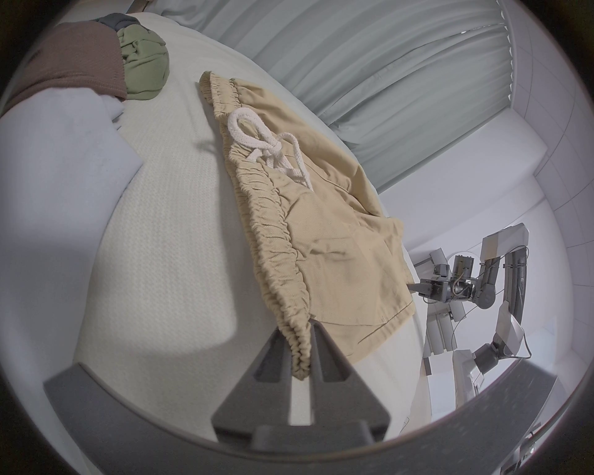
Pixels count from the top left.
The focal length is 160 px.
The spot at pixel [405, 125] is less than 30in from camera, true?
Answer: Nope.
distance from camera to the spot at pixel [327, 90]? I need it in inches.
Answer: 35.1in.
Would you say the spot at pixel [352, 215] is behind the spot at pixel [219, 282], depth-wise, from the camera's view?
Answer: Yep.
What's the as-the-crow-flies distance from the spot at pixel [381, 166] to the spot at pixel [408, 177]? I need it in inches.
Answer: 19.4in.
